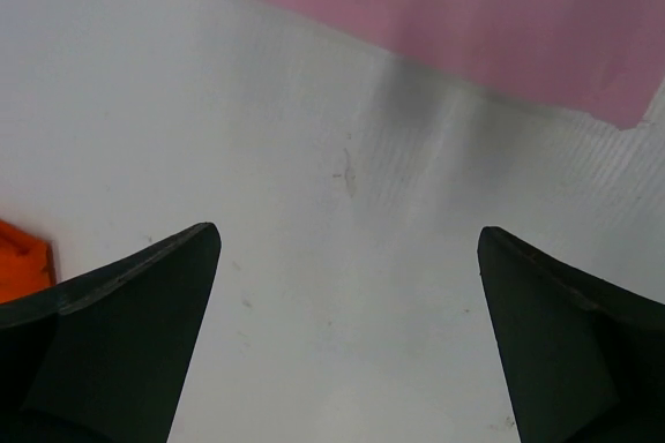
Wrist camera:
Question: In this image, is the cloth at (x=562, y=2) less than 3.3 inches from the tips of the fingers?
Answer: nope

